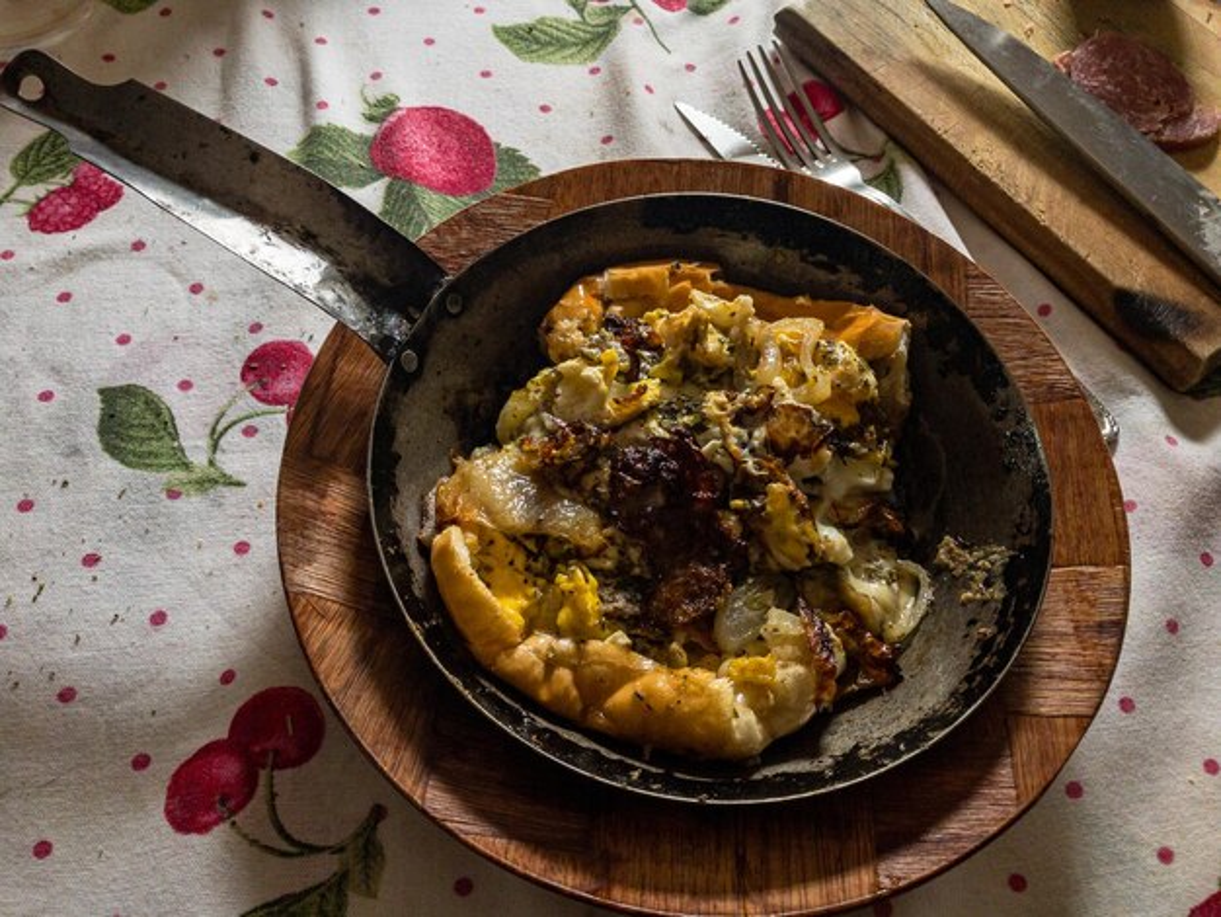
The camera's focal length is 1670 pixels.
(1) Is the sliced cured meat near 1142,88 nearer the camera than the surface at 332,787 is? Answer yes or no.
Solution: No
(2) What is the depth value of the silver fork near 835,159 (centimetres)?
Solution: 63.5 centimetres
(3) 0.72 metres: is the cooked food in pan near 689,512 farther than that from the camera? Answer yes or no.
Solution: No
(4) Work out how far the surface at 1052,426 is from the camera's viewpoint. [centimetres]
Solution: 53.0 centimetres
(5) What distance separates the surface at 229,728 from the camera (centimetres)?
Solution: 51.8 centimetres
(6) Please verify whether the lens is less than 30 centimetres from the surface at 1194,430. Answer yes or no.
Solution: No
